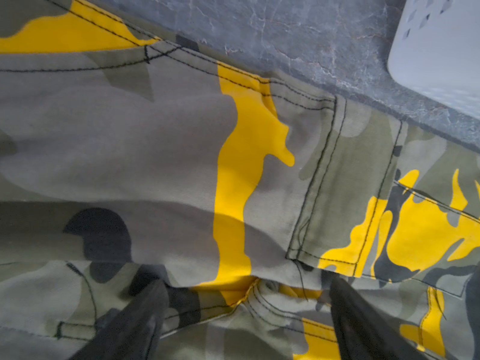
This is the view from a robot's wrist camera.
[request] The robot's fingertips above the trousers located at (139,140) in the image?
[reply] No
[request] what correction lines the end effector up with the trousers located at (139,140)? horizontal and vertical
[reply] Left 5.7 centimeters; up 5.4 centimeters
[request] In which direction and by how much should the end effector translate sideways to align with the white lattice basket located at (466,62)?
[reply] Right 10.7 centimeters
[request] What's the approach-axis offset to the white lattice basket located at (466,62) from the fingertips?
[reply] 4.5 centimeters
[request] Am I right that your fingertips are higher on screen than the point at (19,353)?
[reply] Yes
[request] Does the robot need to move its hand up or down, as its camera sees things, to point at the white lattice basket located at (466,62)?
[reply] Up
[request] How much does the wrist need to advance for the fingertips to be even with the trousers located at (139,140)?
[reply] 5.0 centimeters
